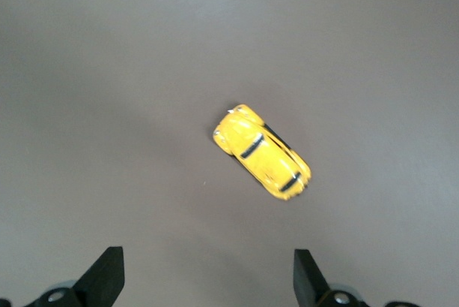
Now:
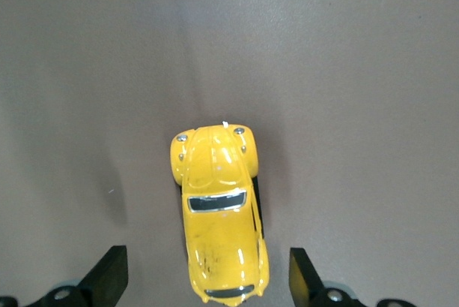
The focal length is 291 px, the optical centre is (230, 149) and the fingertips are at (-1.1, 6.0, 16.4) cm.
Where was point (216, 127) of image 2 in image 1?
[227, 115]
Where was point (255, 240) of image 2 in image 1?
[284, 151]
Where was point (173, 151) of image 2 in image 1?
[217, 141]
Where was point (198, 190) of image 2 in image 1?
[240, 149]
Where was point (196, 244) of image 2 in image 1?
[258, 171]
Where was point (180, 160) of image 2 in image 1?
[223, 142]
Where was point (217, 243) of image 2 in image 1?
[266, 163]
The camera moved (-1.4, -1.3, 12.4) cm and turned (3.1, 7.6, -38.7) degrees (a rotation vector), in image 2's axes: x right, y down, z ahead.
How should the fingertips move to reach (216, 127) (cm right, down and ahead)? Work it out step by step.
Match in image 1: (227, 115)
Lens distortion: small
With the camera's turn undone = (227, 115) rotated by (-3.1, -7.6, 38.7) degrees = (208, 123)
Shift in x = 208 − 216 = -8 px, too small to triangulate
Depth by eye ≈ 15.3 cm
Right of the camera = (x − centre x) × depth ÷ focal length = (216 − 230) × 15.3 ÷ 291 = -0.7 cm
Down from the camera = (y − centre y) × depth ÷ focal length = (127 − 149) × 15.3 ÷ 291 = -1.2 cm
From the fingertips = (right, down, depth) − fingertips = (-0.7, -1.2, 15.3) − (-1.1, 6.0, 16.4) = (0.4, -7.2, -1.1) cm
Between the fingers? no
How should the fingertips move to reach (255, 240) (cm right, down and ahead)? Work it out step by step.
Match in image 1: (284, 151)
Lens distortion: small
With the camera's turn undone = (284, 151) rotated by (-3.1, -7.6, 38.7) degrees = (230, 186)
Shift in y = 186 − 240 = -54 px
Pixels from centre = 186 − 149 = 37 px
Depth = (focal length × move down − pixels from centre × move ahead) ÷ shift = (291 × (-1.3) − 37 × 12.4) ÷ (-54) = (-378.3 − 458.8) ÷ (-54) = -837.1 ÷ (-54) = 15.5 cm
Right of the camera = (x − centre x) × depth ÷ focal length = (255 − 230) × 15.5 ÷ 291 = 1.3 cm
Down from the camera = (y − centre y) × depth ÷ focal length = (240 − 149) × 15.5 ÷ 291 = 4.8 cm
From the fingertips = (right, down, depth) − fingertips = (1.3, 4.8, 15.5) − (-1.1, 6.0, 16.4) = (2.4, -1.2, -0.9) cm
Between the fingers? maybe
